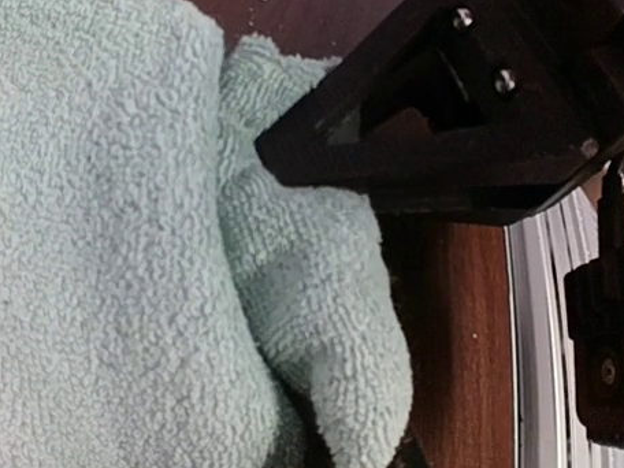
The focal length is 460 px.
finger alignment to the towel @ (122, 288) = 4.6cm left, 3.9cm up.
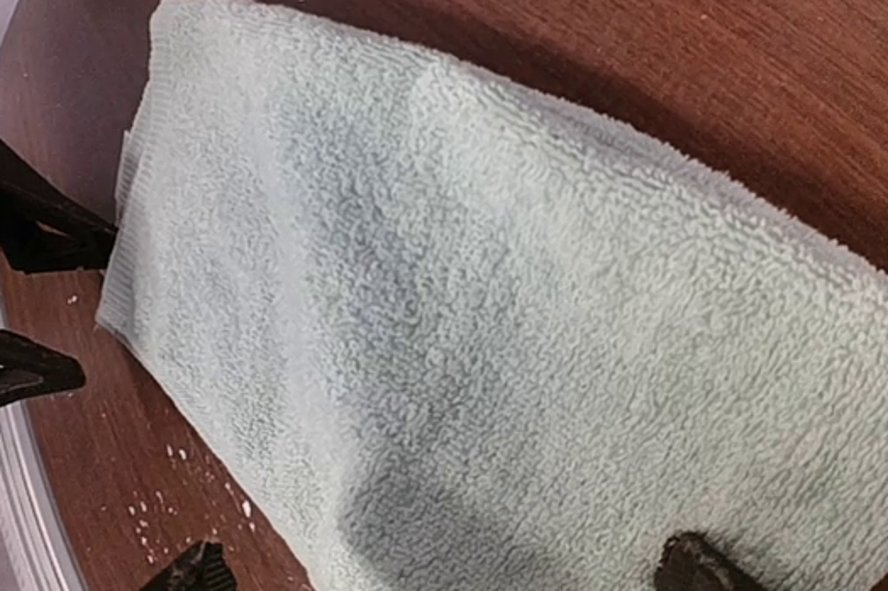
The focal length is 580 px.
finger alignment to the towel @ (492, 344) = 0.8cm right, 3.2cm up.
